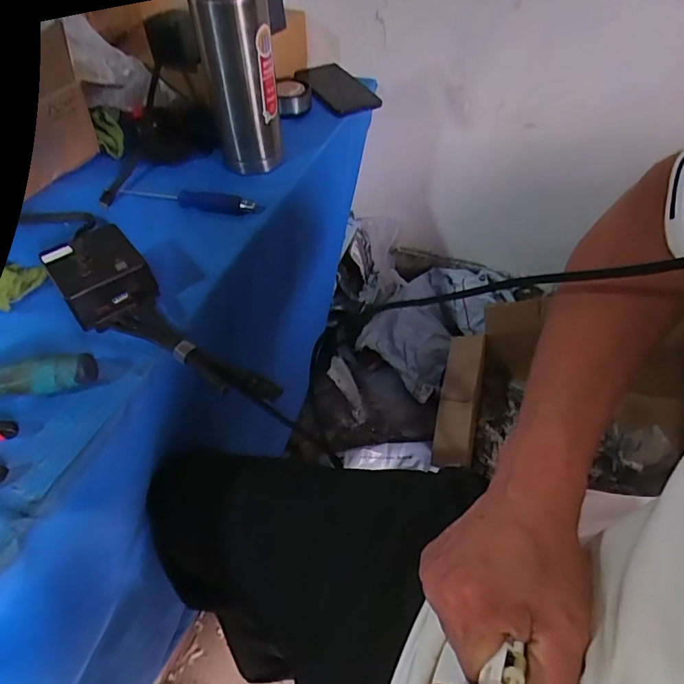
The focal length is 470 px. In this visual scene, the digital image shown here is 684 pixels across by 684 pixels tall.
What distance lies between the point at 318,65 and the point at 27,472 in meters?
0.792

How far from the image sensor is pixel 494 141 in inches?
30.75

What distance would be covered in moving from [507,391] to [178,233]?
2.548 ft

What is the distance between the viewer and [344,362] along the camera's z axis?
103.3 cm

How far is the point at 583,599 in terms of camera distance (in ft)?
0.763

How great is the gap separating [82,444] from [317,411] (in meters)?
0.711

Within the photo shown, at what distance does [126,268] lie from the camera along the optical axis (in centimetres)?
41.1

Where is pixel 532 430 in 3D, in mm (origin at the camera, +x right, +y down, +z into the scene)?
(111, 51, 274)

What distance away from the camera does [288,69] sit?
0.901 metres

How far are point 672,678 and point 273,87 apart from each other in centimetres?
58.7

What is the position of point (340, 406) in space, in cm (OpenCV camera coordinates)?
(-0.2, 14.1, 104.0)

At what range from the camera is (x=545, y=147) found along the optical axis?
77.2cm

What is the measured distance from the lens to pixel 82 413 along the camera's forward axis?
37.0 cm

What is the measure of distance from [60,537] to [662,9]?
883 mm

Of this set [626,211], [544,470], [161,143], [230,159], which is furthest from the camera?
[161,143]

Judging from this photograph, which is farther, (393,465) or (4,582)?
(393,465)

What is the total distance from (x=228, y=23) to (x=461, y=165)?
19.14 inches

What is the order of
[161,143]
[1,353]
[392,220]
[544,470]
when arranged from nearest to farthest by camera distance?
[544,470] < [1,353] < [161,143] < [392,220]

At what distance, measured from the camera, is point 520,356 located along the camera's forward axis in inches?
38.55

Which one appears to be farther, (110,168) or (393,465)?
(393,465)

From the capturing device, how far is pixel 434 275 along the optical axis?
962 millimetres

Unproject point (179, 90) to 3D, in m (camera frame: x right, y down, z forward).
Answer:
(-0.221, -0.343, 0.644)

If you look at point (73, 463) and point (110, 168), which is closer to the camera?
point (73, 463)
